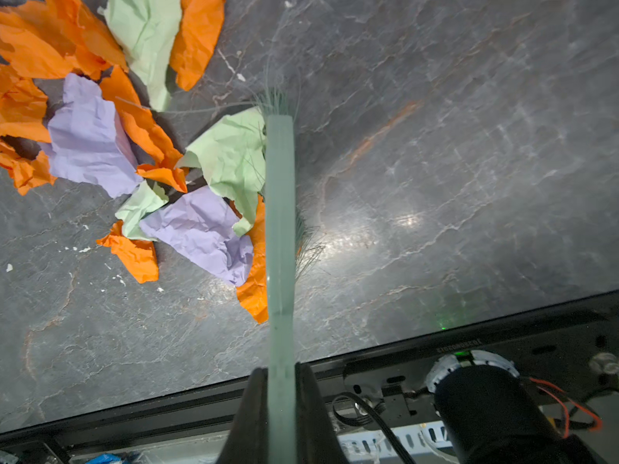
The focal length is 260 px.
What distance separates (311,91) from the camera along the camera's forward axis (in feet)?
0.569

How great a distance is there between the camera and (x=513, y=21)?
16.1 cm

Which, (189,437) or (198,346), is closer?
(198,346)

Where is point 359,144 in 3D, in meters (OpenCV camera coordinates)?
(0.033, -0.056, 0.184)

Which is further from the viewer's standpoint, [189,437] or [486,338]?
[189,437]

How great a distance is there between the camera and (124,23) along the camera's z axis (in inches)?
5.96

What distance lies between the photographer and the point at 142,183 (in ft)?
0.605

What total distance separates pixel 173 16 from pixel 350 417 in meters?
0.342

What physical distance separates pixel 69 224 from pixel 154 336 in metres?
0.127

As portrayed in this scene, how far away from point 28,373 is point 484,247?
501mm

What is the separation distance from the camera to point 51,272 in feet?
0.752

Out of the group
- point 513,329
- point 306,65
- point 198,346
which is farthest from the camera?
point 198,346

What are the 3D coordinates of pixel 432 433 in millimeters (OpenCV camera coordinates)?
(116, 182, 267)

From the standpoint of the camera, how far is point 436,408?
228 mm

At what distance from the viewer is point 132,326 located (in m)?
0.247

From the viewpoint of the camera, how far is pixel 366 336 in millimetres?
236

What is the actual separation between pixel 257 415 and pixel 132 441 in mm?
378

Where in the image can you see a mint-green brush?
(279, 209)
